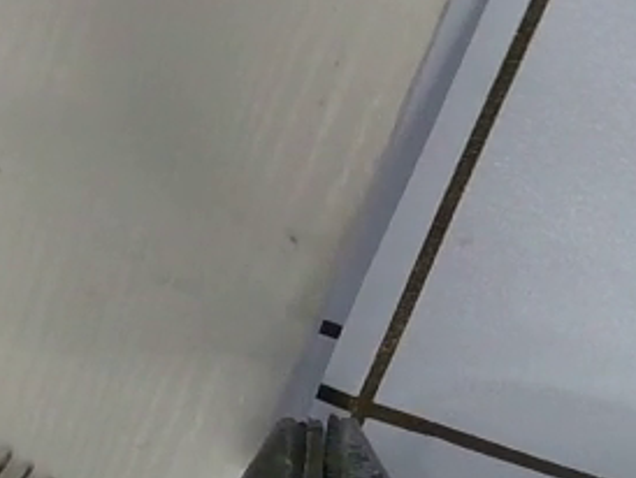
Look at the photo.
Is the spot at pixel (94, 467) less than 9 centimetres out from the lens? Yes or no? no
What's the distance to the spot at pixel (514, 42) from the camera position? 15.6 centimetres
The spot at pixel (514, 42) from the spot at pixel (128, 379), distance? 9.1 centimetres
The spot at pixel (488, 381) — depth? 17.0 centimetres
Give me the range from the camera to the spot at pixel (126, 404). 16.9 centimetres
Give the depth of the spot at pixel (38, 219) relative to the camera. 16.2 centimetres
Tell me if the spot at pixel (128, 379) is nearer to the camera than 10 centimetres. Yes or no? no
